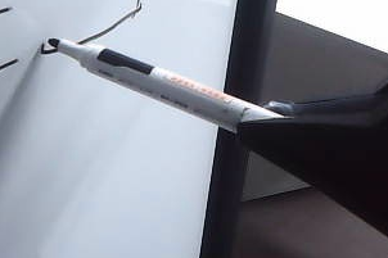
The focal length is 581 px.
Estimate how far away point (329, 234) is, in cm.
159.1
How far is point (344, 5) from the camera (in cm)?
100.9
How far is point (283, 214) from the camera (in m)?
1.647
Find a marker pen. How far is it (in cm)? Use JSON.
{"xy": [166, 85], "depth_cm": 27.5}
